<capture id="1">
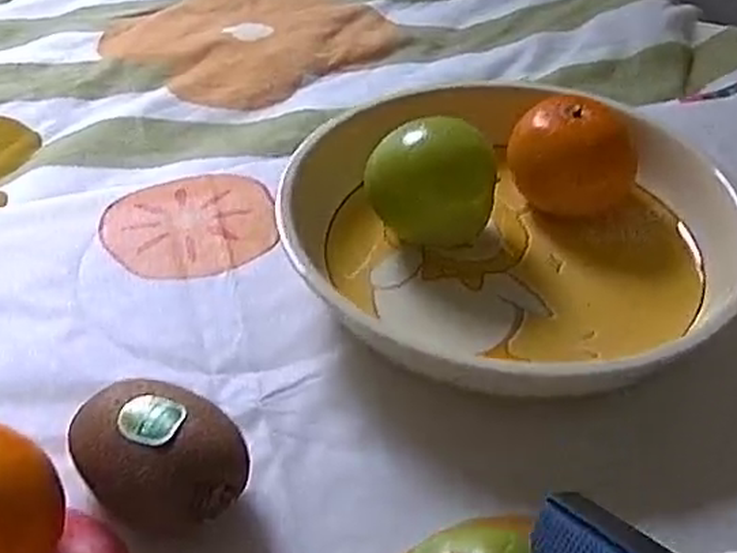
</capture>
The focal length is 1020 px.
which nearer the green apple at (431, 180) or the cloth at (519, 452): cloth
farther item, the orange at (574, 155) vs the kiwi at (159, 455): orange
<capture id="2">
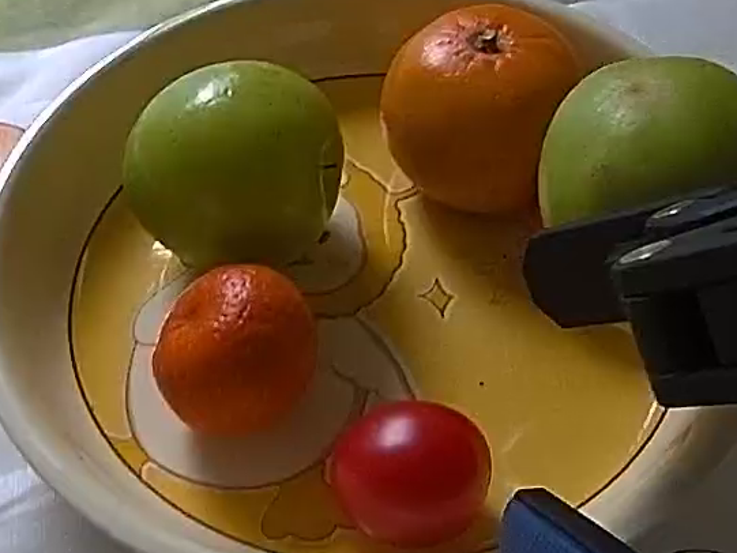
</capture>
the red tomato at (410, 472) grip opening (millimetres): 35
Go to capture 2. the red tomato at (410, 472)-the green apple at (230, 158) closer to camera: red tomato
